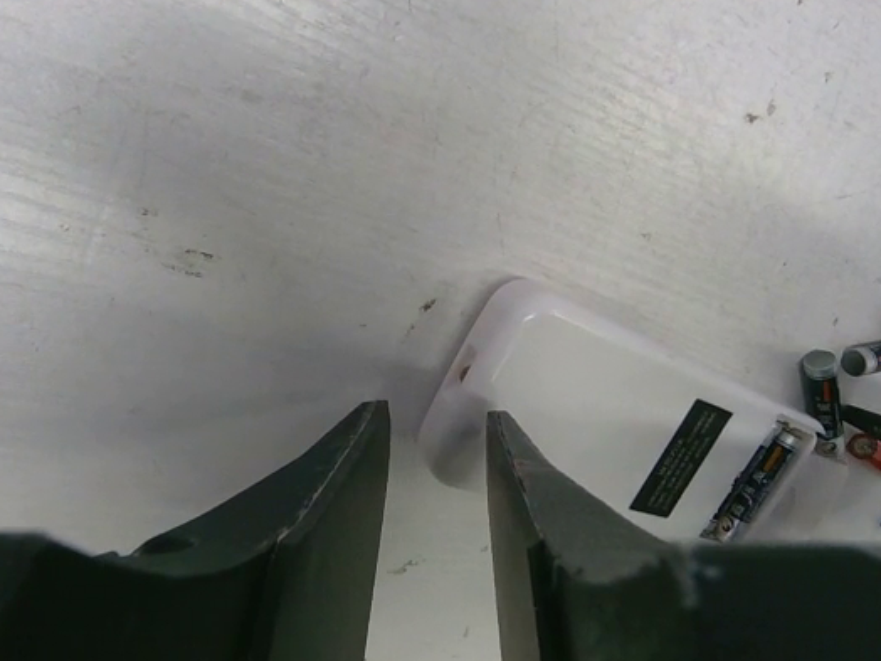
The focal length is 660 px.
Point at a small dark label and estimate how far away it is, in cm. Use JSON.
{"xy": [705, 421], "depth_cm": 18.3}
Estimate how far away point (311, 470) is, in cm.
10.3
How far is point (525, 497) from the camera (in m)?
0.092
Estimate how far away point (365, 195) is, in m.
0.141
